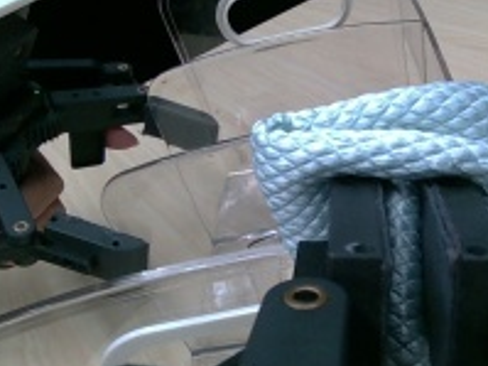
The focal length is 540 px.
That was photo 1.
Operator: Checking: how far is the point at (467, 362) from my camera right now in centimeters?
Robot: 7 cm from the camera.
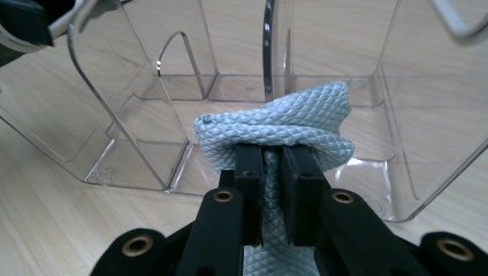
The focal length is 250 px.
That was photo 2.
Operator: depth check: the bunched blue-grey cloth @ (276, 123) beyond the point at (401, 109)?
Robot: No
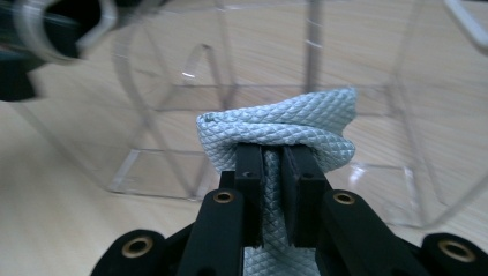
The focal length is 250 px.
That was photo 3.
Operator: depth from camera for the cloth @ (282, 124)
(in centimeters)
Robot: Somewhere near 8 cm.
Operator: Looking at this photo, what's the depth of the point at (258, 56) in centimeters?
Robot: I'd say 32 cm.
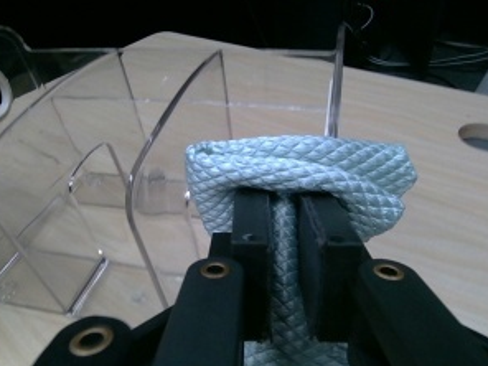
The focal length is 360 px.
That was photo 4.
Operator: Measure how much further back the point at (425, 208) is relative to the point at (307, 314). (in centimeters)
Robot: 20 cm.
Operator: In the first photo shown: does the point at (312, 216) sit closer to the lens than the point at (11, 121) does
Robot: Yes
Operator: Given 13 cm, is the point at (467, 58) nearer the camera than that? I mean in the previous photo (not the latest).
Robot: No
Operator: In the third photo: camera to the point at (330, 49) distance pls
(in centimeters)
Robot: Somewhere near 31 cm.
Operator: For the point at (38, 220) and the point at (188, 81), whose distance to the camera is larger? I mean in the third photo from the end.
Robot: Probably the point at (188, 81).
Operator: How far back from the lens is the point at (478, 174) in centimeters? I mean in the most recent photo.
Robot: Estimated at 31 cm.
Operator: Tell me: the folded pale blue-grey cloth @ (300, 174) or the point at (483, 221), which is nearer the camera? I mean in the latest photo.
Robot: The folded pale blue-grey cloth @ (300, 174) is closest.
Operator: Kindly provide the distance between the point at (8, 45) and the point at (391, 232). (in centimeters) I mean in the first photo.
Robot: 21 cm
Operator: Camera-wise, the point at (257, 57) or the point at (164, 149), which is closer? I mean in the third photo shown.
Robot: That would be the point at (164, 149).
